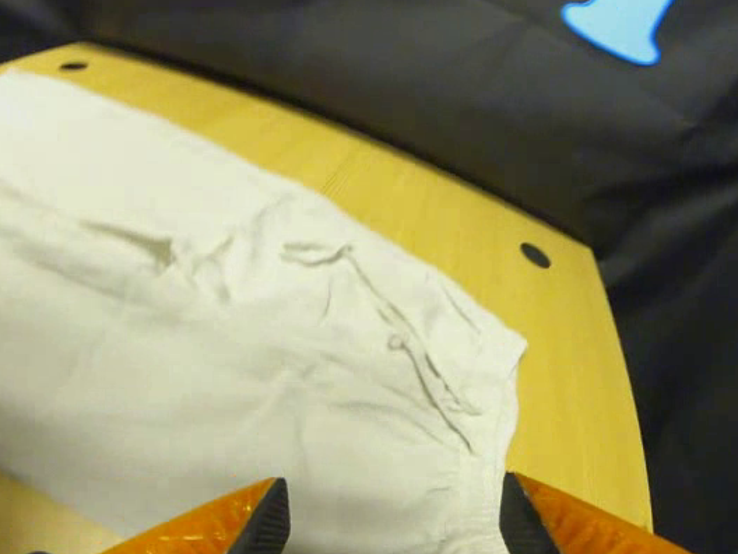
[request] how much further is the point at <495, 48> than the point at <199, 459> from the cam
[centimeters] Just the number.
[reply] 31.2
[request] How far is the point at <495, 48> away from the point at <199, 459>, in centimeters? Just the number.
[reply] 64.9
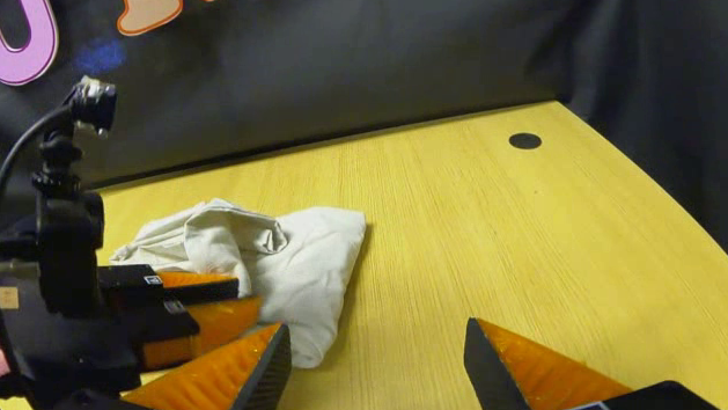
[request] how much further is the point at <501, 123> than the point at <164, 28> from the cam
[centimeters] Just the number.
[reply] 16.7
[request] How far is the point at <528, 241> away from the point at <161, 395>, in centimeters? Just the number.
[reply] 41.1
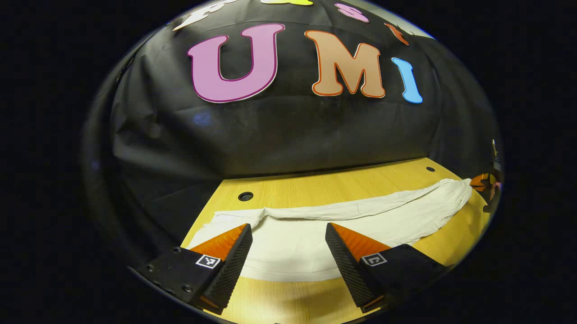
[request] How far is the point at <222, 253> away from the point at <340, 240>, in centimeters? Just the number.
[reply] 9.0
